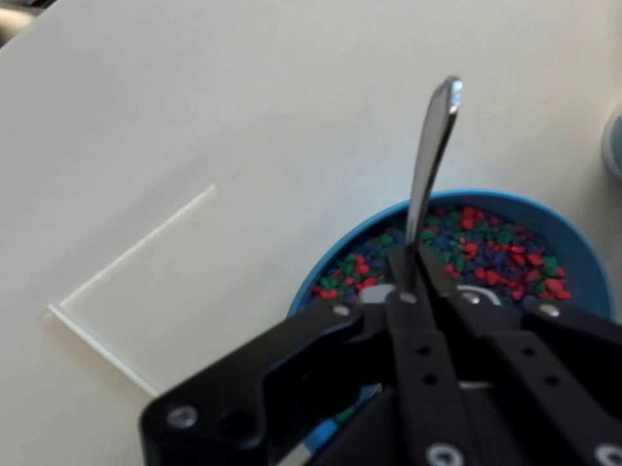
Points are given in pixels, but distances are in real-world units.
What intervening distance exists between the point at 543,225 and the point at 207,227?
17.5cm

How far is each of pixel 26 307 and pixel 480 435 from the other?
266 mm

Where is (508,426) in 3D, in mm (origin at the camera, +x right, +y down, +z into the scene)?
(36, 35, 85)

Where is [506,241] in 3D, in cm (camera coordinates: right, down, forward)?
(10.0, 0.4, 24.1)

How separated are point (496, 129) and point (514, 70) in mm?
32

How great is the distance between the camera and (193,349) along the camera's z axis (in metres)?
0.290

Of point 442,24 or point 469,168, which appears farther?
point 469,168

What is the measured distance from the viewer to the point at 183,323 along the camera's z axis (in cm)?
28.4

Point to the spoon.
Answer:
[429,156]

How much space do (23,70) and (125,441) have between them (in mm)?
218

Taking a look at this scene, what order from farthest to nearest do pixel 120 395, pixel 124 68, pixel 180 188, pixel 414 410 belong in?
pixel 120 395
pixel 180 188
pixel 124 68
pixel 414 410

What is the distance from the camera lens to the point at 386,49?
24.9 centimetres

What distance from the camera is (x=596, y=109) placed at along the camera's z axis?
0.272 metres

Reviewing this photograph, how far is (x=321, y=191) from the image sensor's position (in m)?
0.268

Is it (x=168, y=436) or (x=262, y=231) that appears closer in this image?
(x=168, y=436)

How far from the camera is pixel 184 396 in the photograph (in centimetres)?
9.1

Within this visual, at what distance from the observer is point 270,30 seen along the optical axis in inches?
9.44

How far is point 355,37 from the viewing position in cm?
24.5
